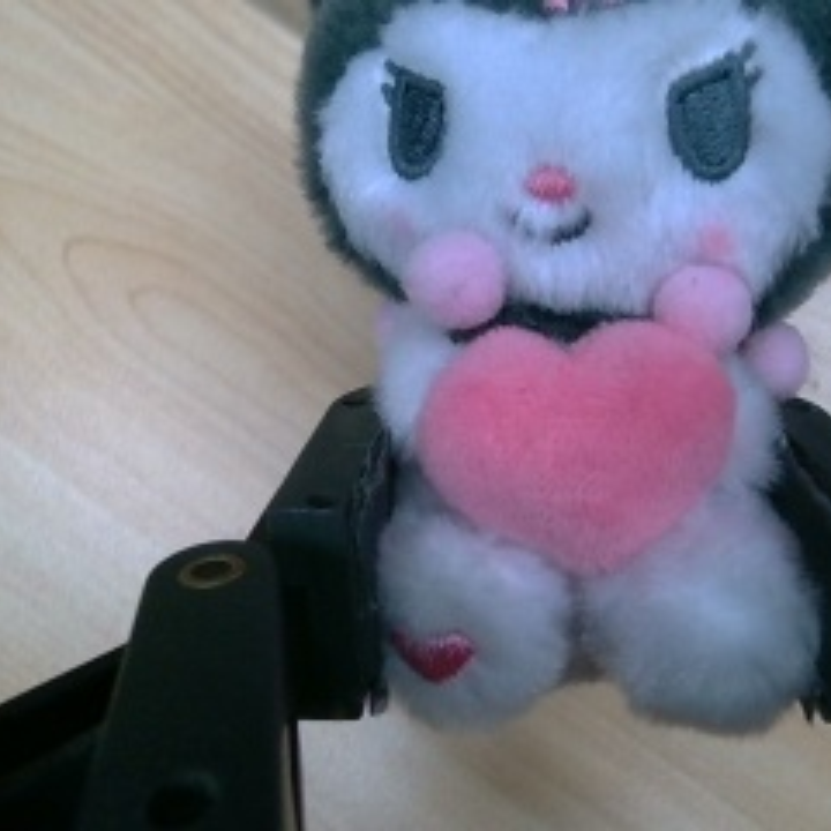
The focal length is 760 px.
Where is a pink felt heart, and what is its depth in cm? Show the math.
Pixel: (573, 438)
Opposite edges: (452, 365), (703, 491)
Size in the image = sqrt((703 - 452)^2 + (491 - 365)^2) = 281 px
True size ≈ 2.4 cm
Depth = focal length * true size / size in the image = 760 * 2.4 / 281 = 6.5 cm
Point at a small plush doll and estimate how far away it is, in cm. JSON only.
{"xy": [604, 171], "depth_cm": 6.8}
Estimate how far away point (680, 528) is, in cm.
6.6
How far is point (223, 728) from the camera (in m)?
0.05
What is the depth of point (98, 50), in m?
0.19
